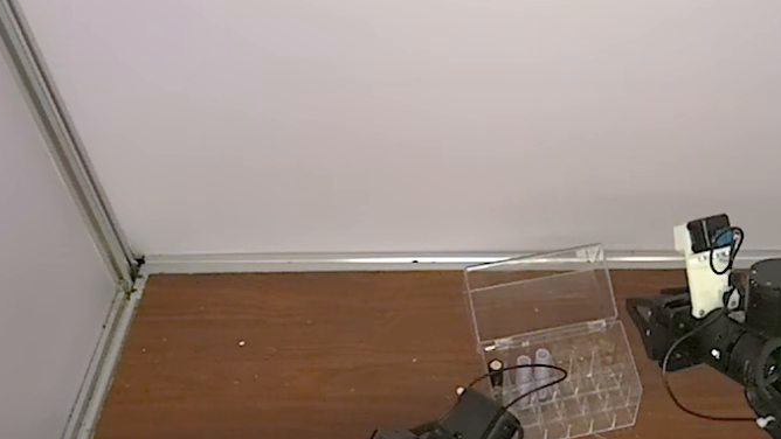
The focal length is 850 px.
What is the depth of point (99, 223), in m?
1.183
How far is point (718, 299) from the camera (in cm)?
80.1
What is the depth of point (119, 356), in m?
1.155
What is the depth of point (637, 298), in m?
0.867
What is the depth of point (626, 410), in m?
1.064
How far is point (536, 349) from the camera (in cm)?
103.5
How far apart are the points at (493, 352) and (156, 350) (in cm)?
47.6
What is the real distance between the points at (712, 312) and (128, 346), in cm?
78.8
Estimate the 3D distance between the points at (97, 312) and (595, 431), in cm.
74.4
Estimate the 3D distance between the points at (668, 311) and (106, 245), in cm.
83.7
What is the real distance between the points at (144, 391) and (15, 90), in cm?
39.8
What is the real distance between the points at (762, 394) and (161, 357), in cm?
80.1
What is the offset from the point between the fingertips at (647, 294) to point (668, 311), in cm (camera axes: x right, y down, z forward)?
-0.1, 2.1, -10.3
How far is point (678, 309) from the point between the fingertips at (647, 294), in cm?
11.1
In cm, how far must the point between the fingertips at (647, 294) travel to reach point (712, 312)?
11.1
